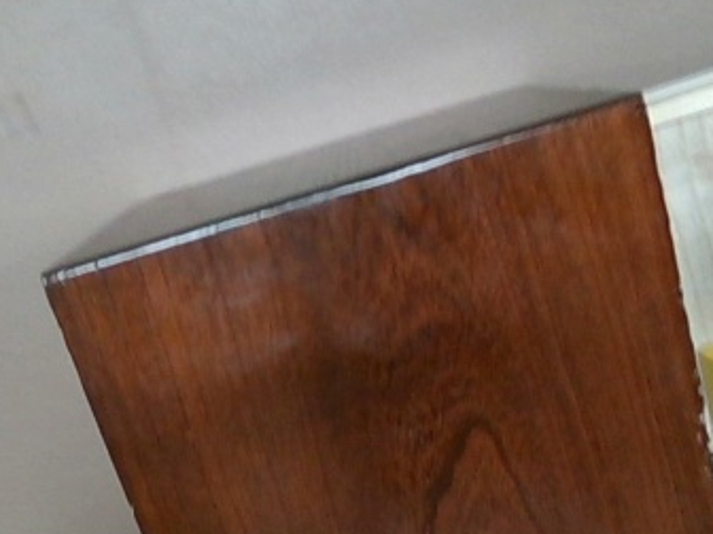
Give me the depth of point (610, 471). Answer in centimetres.
about 37.0 centimetres
I want to know how far point (493, 416) is from the camera. Answer in centimetres.
about 36.2 centimetres
In three-dimensional space, how far apart are point (576, 325) and point (493, 416)? Answer in centimetres.
about 5.3 centimetres
Is point (597, 511) in excess of 70 centimetres from the lens? Return a boolean.
false
Estimate the distance from the camera to point (576, 325). Answer in centimetres.
about 35.5 centimetres
Depth reading at point (701, 90)? Answer in centimetres.
about 37.7 centimetres
the depth at point (569, 352)? Answer in centimetres.
about 35.7 centimetres
What distance is there between point (701, 90) and point (597, 511)? Answer in centimetres.
about 19.5 centimetres
